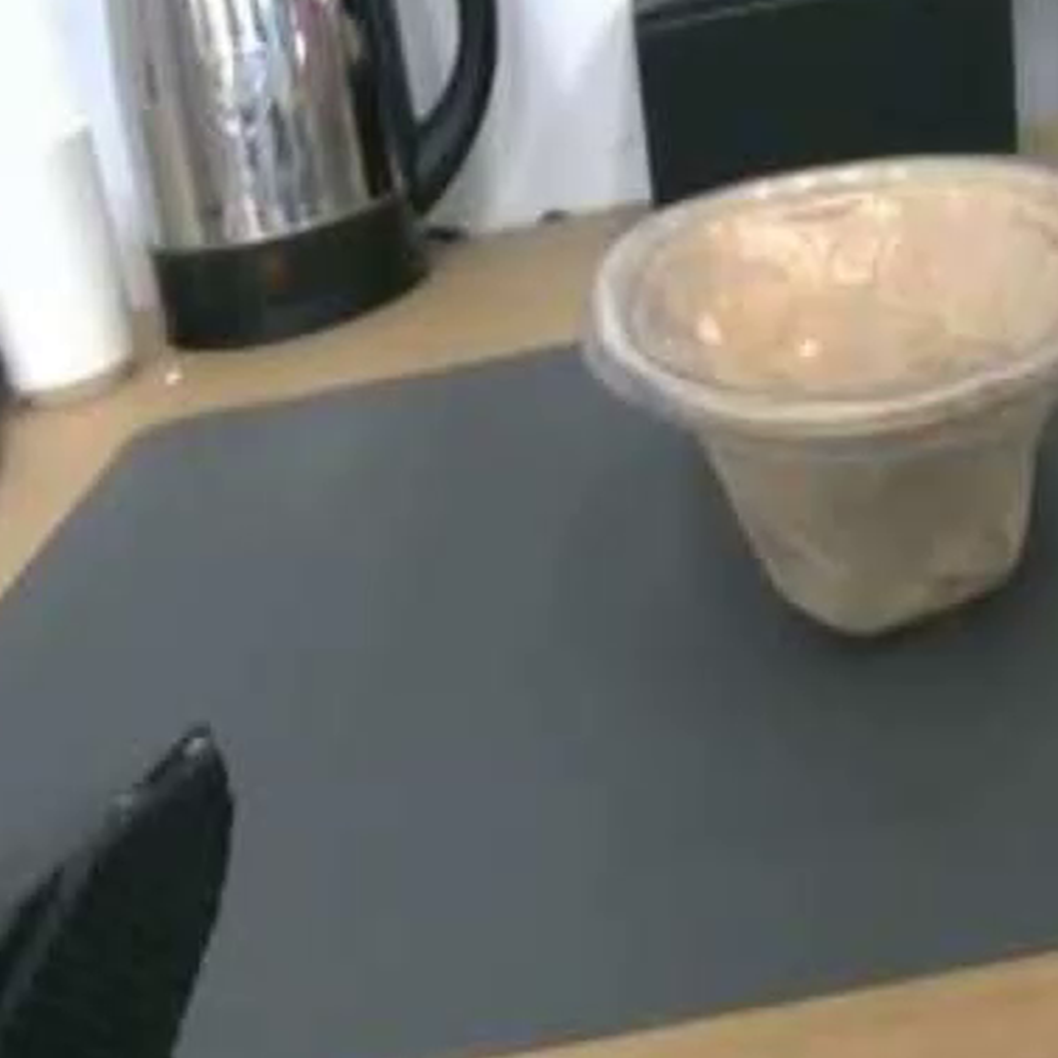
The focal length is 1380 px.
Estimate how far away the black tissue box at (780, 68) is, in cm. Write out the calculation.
True size ≈ 19.7 cm
Edges: (640, 89), (1010, 36)
Size in the image = √((1010 − 640)² + (89 − 36)²) = 374 px
Distance = focal length × true size / size in the image = 1380 × 19.7 / 374 = 72.7 cm
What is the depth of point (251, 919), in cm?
30.8
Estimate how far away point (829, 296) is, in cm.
45.3
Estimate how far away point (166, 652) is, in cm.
42.9
